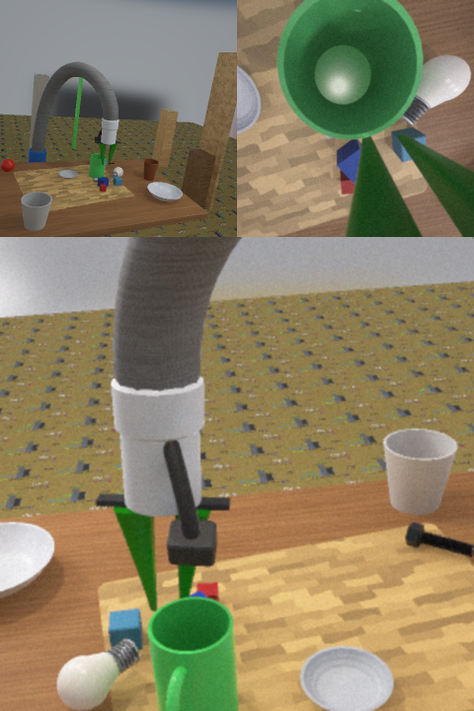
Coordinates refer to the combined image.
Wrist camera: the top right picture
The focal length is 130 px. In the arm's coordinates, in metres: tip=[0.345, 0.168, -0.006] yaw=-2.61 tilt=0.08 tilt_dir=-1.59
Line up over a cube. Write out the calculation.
Cube: pixel (349, 158)
Spot straight below the gripper: (364, 112)
Offset right in the image ≈ -0.022 m
Offset up in the image ≈ -0.045 m
Image right, in the arm's axes = (cos(yaw), sin(yaw)) = (cos(-2.61), sin(-2.61)) = (-0.862, -0.507)
Image up, in the arm's axes = (-sin(yaw), cos(yaw)) = (0.507, -0.862)
Move = offset right × image right + offset up × image up = -0.022 × (-0.862, -0.507) + (-0.045) × (0.507, -0.862) = (-0.004, 0.050) m
Target = tip + move = (0.345, 0.168) + (-0.004, 0.050) = (0.341, 0.218) m
Length of the move = √((-0.004)² + 0.050²) = 0.050 m
Already lined up (within 0.02 m)? 0.050 ≥ 0.02, so no
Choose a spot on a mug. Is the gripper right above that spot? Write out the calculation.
Mug: pixel (350, 65)
Spot straight below the gripper: (364, 112)
Offset right in the image ≈ -0.019 m
Offset up in the image ≈ 0.056 m
Image right, in the arm's axes = (cos(yaw), sin(yaw)) = (cos(-2.61), sin(-2.61)) = (-0.862, -0.507)
Image up, in the arm's axes = (-sin(yaw), cos(yaw)) = (0.507, -0.862)
Move = offset right × image right + offset up × image up = -0.019 × (-0.862, -0.507) + 0.056 × (0.507, -0.862) = (0.045, -0.039) m
Target = tip + move = (0.345, 0.168) + (0.045, -0.039) = (0.390, 0.129) m
Length of the move = √(0.045² + (-0.039)²) = 0.060 m
Lined up (within 0.02 m)? 0.060 ≥ 0.02, so no
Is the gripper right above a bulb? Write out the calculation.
Bulb: pixel (438, 84)
Spot straight below the gripper: (364, 112)
Offset right in the image ≈ 0.061 m
Offset up in the image ≈ 0.036 m
Image right, in the arm's axes = (cos(yaw), sin(yaw)) = (cos(-2.61), sin(-2.61)) = (-0.862, -0.507)
Image up, in the arm's axes = (-sin(yaw), cos(yaw)) = (0.507, -0.862)
Move = offset right × image right + offset up × image up = 0.061 × (-0.862, -0.507) + 0.036 × (0.507, -0.862) = (-0.034, -0.062) m
Target = tip + move = (0.345, 0.168) + (-0.034, -0.062) = (0.311, 0.106) m
Length of the move = √((-0.034)² + (-0.062)²) = 0.071 m
Lined up (within 0.02 m)? 0.071 ≥ 0.02, so no
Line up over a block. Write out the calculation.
Block: pixel (399, 146)
Spot straight below the gripper: (364, 112)
Offset right in the image ≈ 0.040 m
Offset up in the image ≈ -0.037 m
Image right, in the arm's axes = (cos(yaw), sin(yaw)) = (cos(-2.61), sin(-2.61)) = (-0.862, -0.507)
Image up, in the arm's axes = (-sin(yaw), cos(yaw)) = (0.507, -0.862)
Move = offset right × image right + offset up × image up = 0.040 × (-0.862, -0.507) + (-0.037) × (0.507, -0.862) = (-0.053, 0.012) m
Target = tip + move = (0.345, 0.168) + (-0.053, 0.012) = (0.292, 0.180) m
Length of the move = √((-0.053)² + 0.012²) = 0.054 m
Already lined up (within 0.02 m)? 0.054 ≥ 0.02, so no
